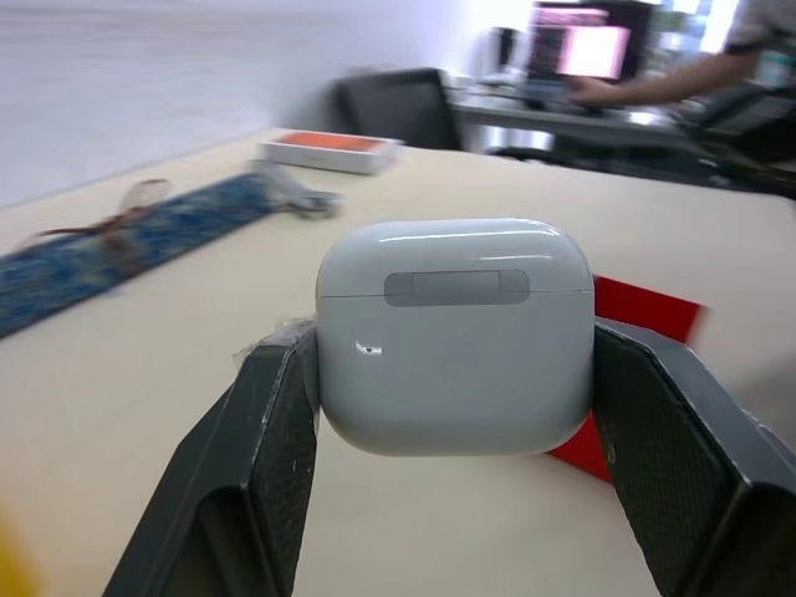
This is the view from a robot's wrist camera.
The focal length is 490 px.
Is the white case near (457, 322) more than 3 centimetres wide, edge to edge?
Yes
